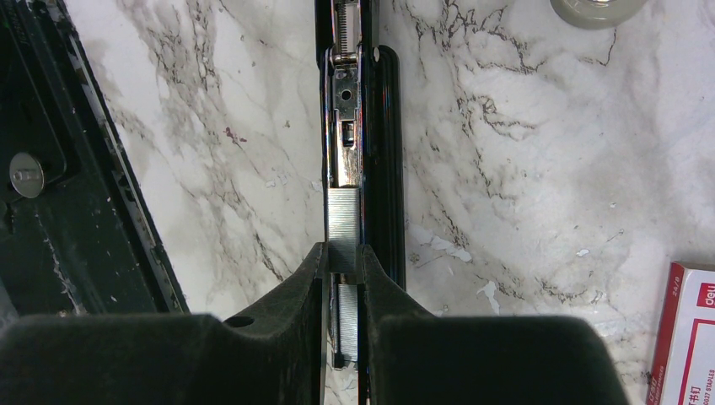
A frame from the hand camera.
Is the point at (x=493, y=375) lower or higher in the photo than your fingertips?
lower
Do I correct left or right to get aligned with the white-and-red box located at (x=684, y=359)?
right
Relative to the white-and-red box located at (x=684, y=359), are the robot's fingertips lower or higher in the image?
higher
